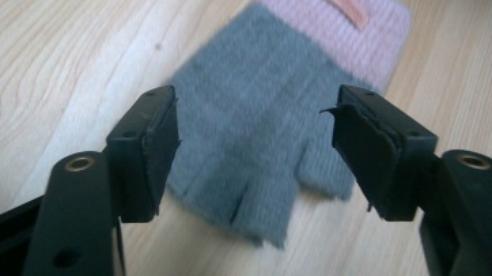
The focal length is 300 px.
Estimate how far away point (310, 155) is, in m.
0.150
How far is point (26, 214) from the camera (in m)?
0.067
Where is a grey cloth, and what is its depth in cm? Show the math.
Location: (257, 82)
Endpoints: (181, 68), (343, 199)
Size in pixels = √((343 - 181)² + (199 - 68)²) = 208 px
Real size ≈ 11.1 cm
Distance from the camera = focal length × real size / size in pixels = 300 × 11.1 / 208 = 16.0 cm
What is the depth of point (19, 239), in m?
0.064
